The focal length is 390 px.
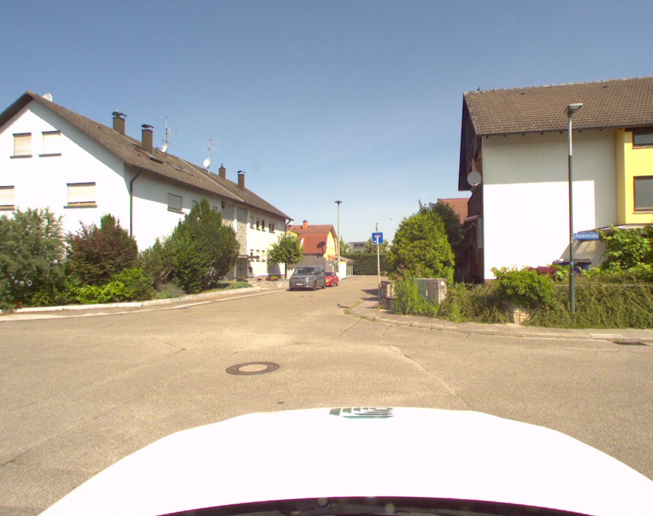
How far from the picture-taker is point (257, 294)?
25103 mm

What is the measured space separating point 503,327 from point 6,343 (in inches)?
433

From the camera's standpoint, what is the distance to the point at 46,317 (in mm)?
13478

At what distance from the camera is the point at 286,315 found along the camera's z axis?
42.3 feet

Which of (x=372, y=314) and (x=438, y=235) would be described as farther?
(x=438, y=235)

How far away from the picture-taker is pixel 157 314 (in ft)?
45.7

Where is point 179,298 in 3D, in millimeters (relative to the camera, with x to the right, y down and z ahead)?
(-6874, 1877, 19068)

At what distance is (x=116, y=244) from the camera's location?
55.8 feet

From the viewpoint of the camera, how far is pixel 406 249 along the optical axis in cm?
1720

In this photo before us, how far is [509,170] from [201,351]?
47.1ft

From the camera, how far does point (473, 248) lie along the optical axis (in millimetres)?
18747

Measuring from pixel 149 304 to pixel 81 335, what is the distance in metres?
7.56

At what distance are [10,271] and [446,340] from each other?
14078 millimetres

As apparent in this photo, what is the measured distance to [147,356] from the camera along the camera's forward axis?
719 centimetres

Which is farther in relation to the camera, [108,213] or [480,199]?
[108,213]

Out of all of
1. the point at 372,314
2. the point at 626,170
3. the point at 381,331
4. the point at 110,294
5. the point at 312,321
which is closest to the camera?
the point at 381,331

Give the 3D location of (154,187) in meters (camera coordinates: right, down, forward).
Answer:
(-9.25, -3.75, 22.02)

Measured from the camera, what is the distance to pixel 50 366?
6.66 m

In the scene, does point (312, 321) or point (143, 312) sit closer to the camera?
point (312, 321)

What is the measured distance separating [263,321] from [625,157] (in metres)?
14.6

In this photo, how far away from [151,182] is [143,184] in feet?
1.76

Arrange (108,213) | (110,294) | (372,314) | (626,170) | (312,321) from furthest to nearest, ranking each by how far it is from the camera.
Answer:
(108,213) → (110,294) → (626,170) → (372,314) → (312,321)

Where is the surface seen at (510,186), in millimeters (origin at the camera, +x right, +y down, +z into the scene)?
(7837, -2972, 16003)
